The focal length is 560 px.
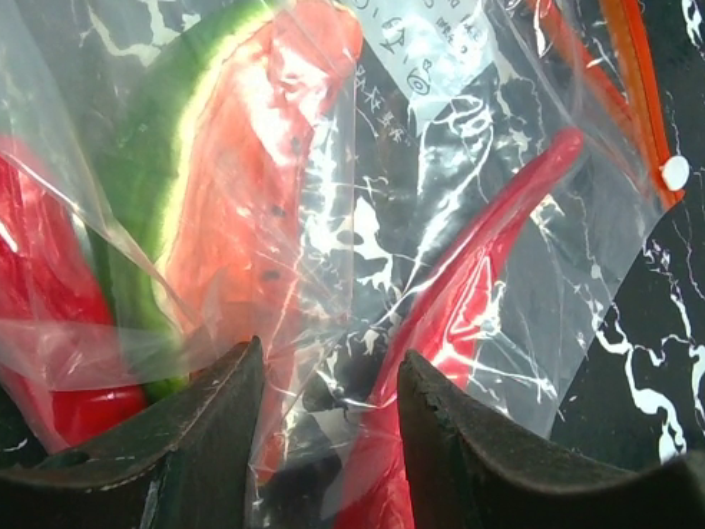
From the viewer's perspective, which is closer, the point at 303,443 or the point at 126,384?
the point at 126,384

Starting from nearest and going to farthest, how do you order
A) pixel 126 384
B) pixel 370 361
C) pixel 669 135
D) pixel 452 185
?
pixel 126 384 < pixel 370 361 < pixel 452 185 < pixel 669 135

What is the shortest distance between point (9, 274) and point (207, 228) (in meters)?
0.046

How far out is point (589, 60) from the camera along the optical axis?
0.861 feet

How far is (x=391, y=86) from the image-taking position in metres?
0.205

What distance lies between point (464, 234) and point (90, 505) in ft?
0.595

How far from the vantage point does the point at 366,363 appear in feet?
0.625

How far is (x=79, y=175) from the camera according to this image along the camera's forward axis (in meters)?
0.139

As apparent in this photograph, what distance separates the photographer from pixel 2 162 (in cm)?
12.7

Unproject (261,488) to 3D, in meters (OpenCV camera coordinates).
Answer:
(-0.027, 0.067, 0.163)

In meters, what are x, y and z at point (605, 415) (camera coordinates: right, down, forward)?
(0.112, 0.067, 0.250)

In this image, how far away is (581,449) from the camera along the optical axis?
0.787ft

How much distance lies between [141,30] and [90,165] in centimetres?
4.6

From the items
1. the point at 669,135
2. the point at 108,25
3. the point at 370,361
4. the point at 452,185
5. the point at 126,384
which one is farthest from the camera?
the point at 669,135

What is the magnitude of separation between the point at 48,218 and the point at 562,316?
19.8 cm

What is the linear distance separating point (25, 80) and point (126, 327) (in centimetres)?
6.8

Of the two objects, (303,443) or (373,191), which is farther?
(373,191)

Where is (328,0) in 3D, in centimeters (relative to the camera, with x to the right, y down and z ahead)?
(-0.8, -9.0, 19.5)

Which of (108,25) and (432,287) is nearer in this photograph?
(108,25)

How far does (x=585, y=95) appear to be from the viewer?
25.9cm

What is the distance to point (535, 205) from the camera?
0.769 ft

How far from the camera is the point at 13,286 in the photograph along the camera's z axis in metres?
0.123

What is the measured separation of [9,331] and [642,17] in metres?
0.307
